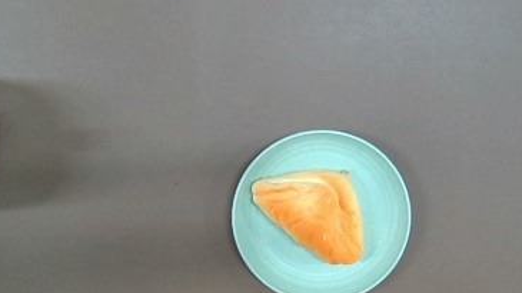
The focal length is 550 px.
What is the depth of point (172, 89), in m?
0.614
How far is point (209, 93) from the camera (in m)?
0.616
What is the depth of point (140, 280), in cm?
64.7
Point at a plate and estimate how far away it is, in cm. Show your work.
Location: (275, 259)
Opposite edges: (232, 217), (409, 217)
Size in pixels = 409 - 232 = 177 px
True size ≈ 20.0 cm
Depth = focal length * true size / size in pixels = 550 * 20.0 / 177 = 62.1 cm
